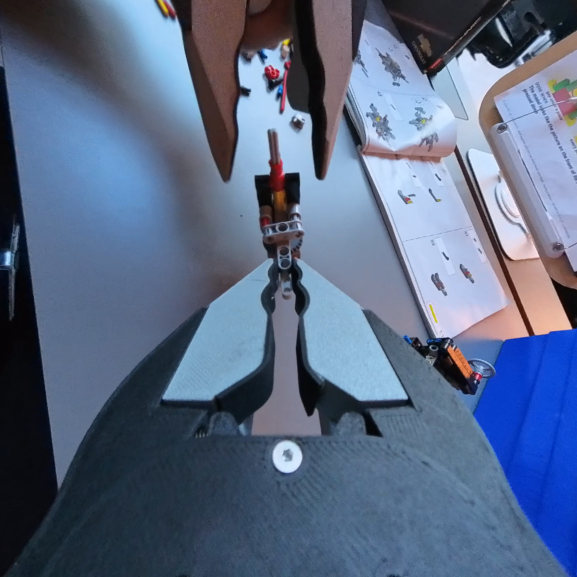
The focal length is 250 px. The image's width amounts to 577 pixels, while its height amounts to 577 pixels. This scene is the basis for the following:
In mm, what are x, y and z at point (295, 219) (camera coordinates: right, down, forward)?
(4, -40, 141)

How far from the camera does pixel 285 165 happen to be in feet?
0.870

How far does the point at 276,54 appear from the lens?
0.989 feet

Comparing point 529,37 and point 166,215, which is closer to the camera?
point 166,215

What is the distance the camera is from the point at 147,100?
0.697 feet

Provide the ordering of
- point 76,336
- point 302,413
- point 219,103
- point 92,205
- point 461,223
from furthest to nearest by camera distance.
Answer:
point 461,223 > point 302,413 > point 92,205 > point 76,336 > point 219,103

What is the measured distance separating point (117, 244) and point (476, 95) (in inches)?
91.61

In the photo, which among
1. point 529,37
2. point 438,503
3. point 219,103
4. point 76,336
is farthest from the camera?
point 529,37

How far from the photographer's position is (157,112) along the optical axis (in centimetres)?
21.4

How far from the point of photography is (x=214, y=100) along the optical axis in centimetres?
12.3

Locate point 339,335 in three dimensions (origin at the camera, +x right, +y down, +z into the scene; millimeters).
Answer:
(17, 16, 84)

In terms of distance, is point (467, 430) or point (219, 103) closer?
point (467, 430)

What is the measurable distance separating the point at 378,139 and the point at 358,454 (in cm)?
37.1

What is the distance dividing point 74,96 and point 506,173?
53.6 cm

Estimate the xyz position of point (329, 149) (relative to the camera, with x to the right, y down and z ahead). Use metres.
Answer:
(0.026, -0.089, 0.158)

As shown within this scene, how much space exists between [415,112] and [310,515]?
49.3 centimetres

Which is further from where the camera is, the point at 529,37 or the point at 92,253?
the point at 529,37

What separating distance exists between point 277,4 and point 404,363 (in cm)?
20.6

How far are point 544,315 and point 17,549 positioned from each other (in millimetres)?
688

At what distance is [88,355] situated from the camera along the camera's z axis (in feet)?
0.509

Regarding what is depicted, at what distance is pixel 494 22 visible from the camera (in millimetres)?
1725

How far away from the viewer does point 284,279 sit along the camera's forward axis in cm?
14.1

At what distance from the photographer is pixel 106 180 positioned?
18.3cm
